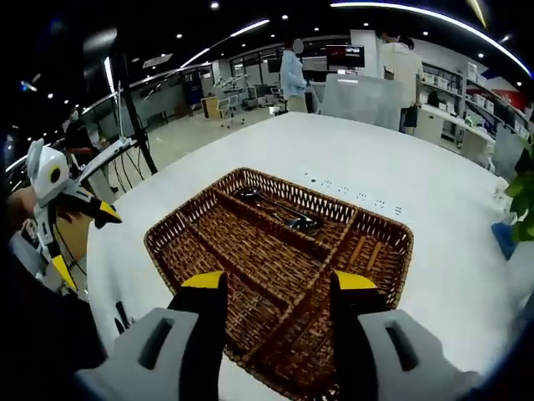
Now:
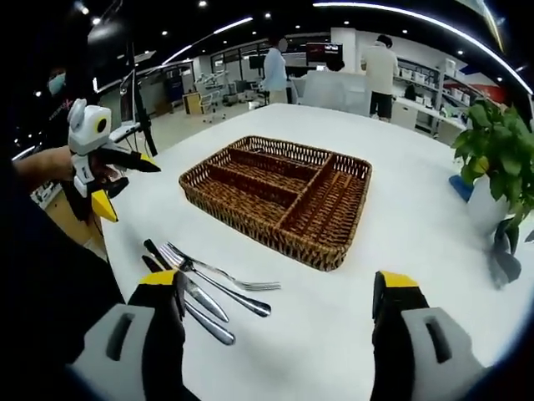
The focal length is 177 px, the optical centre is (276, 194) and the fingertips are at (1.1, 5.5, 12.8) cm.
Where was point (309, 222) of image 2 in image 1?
[304, 333]
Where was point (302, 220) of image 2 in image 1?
[294, 330]
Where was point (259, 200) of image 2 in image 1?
[239, 283]
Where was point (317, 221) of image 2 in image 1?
[315, 332]
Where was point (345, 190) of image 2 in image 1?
[368, 271]
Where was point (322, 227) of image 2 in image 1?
[321, 342]
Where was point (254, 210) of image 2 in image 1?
[230, 301]
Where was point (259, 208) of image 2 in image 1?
[237, 299]
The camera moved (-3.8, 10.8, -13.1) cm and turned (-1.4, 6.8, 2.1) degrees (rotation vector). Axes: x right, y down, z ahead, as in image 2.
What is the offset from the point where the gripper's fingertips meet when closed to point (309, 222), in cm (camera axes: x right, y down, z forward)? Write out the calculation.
In image 1: (304, 333)
Lens distortion: too large to triangulate
Depth ~ 29.2 cm
Right of the camera ~ 5.6 cm
Down from the camera ~ 4.7 cm
Offset = (right, down, depth) - fingertips = (5.6, 4.7, 29.2) - (1.1, 5.5, 12.8) = (4.5, -0.8, 16.4) cm
If I closed now, would that point be between the fingertips? no
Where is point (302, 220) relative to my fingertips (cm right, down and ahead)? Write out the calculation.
In image 1: (294, 330)
Lens distortion: too large to triangulate
Depth ~ 29.7 cm
Right of the camera = (x - centre x) * depth / focal length = (302 - 276) * 29.7 / 177 = 4.4 cm
Down from the camera = (y - centre y) * depth / focal length = (220 - 194) * 29.7 / 177 = 4.4 cm
Offset = (right, down, depth) - fingertips = (4.4, 4.4, 29.7) - (1.1, 5.5, 12.8) = (3.3, -1.1, 16.9) cm
If I closed now, would that point be between the fingertips? no
